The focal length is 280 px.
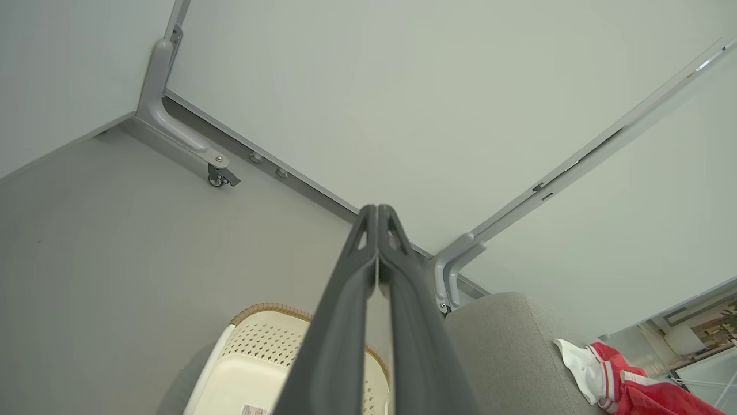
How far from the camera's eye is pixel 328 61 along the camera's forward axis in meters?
0.63

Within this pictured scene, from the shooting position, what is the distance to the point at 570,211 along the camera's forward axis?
0.85 metres

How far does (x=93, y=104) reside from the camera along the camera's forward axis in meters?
0.45

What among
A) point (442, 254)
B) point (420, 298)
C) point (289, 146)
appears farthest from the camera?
point (442, 254)

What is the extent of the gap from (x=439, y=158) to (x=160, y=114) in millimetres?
663

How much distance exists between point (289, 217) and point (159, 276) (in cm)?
34.5

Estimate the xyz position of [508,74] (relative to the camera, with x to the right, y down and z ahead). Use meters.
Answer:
(0.317, -0.285, 0.636)

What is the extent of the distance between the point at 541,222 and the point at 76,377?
42.91 inches

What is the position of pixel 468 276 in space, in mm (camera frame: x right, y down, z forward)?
(370, 285, 1043)

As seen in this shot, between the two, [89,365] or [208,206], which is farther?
[208,206]

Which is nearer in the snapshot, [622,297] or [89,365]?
[89,365]

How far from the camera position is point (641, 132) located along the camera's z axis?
70.2cm

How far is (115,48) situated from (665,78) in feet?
3.65

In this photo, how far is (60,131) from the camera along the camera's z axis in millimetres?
409

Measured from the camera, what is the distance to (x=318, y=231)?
0.82 meters

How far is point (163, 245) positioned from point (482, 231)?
2.793ft

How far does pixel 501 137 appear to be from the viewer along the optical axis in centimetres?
72.7

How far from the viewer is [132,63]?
47.4cm

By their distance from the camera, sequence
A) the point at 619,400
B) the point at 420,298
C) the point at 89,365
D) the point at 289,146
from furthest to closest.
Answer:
the point at 289,146 > the point at 619,400 > the point at 89,365 > the point at 420,298

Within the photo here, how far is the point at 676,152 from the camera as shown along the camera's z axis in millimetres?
726

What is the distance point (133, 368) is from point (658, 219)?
1353 millimetres

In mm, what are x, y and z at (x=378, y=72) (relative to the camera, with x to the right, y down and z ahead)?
(21, -290, 644)

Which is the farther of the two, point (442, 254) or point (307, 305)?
point (442, 254)
